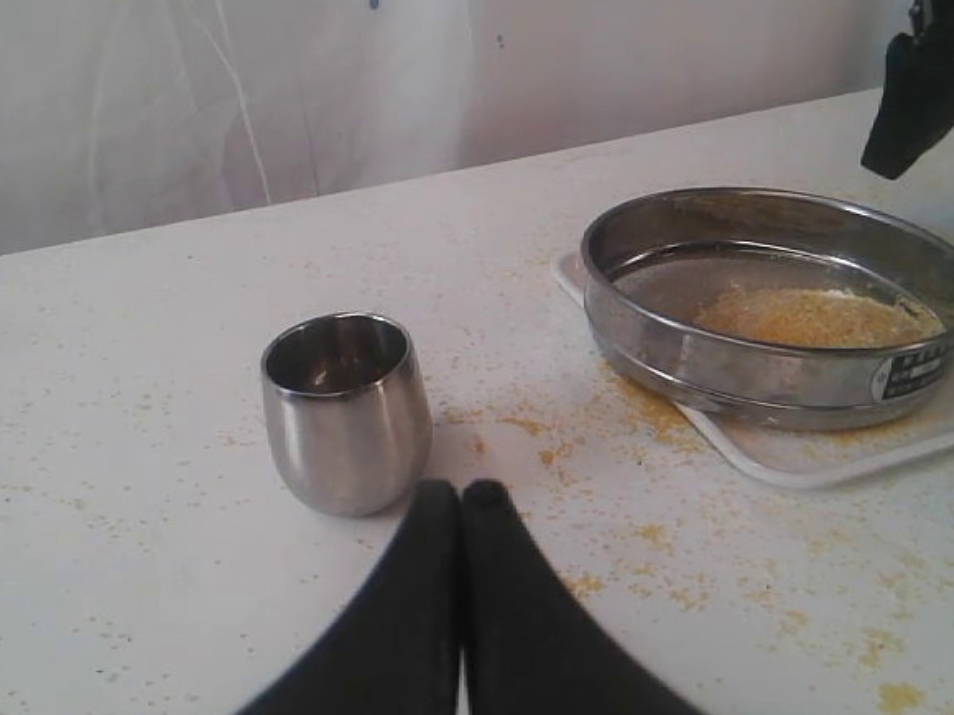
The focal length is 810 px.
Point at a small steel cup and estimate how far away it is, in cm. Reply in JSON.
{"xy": [346, 408], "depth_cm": 33.2}
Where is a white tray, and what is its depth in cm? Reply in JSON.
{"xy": [791, 459], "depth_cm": 38.3}
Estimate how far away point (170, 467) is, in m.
0.410
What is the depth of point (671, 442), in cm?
40.1
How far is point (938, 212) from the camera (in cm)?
62.6
